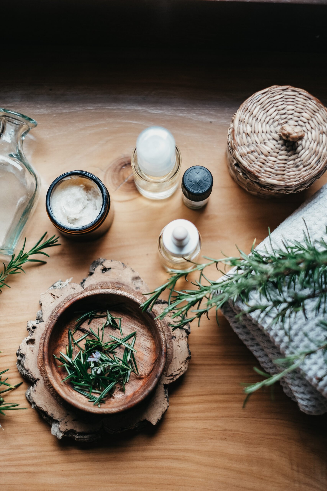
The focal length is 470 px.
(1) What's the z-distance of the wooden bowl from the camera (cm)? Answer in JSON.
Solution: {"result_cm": 44.9}
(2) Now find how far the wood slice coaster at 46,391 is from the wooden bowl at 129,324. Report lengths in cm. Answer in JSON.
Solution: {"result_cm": 9.8}
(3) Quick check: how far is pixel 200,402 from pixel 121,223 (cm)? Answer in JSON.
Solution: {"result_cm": 19.4}
